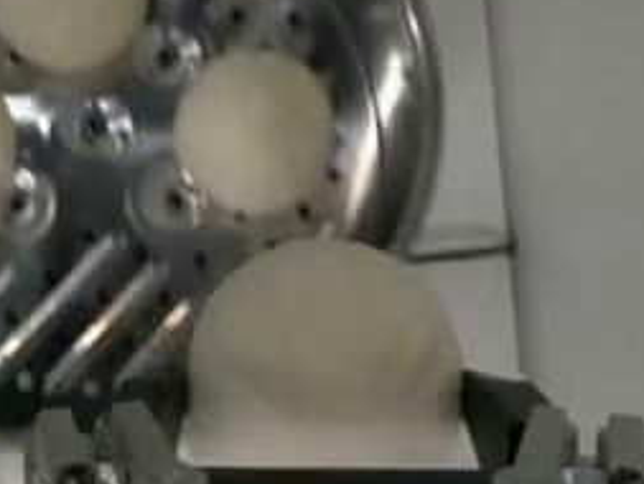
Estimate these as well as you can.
Input: Say whether pixel <75, 365> is located less than 50 centimeters from the camera that shot this. Format: JSON
Output: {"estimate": true}
Input: Report the point-to-point distance between pixel <75, 365> and pixel <72, 317>. [centimeters] Format: JSON
Output: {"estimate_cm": 2.1}
Input: How far back from the lens is the held baozi at <314, 345>? [centimeters] Format: JSON
Output: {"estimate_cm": 23.1}
Input: Estimate how far from the lens pixel <154, 347> is. [centimeters] Format: JSON
Output: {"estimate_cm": 37.5}
Input: Please tell me the depth of pixel <179, 245> as seen from the camera. [centimeters] Format: JSON
Output: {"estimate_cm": 38.9}
